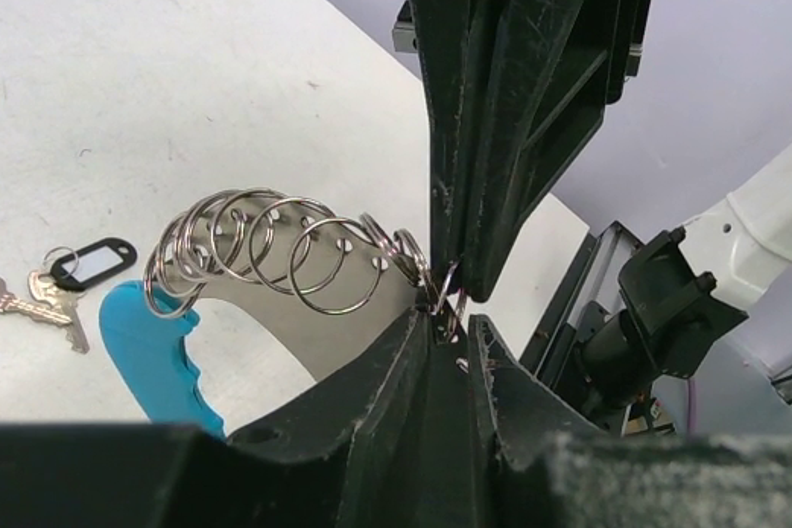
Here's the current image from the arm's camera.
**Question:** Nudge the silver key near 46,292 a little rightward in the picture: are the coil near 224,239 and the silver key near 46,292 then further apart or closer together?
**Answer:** closer together

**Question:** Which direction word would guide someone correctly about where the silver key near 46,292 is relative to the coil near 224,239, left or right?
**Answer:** left

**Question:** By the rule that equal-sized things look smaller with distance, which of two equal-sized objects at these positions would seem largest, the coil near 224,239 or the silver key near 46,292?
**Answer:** the coil

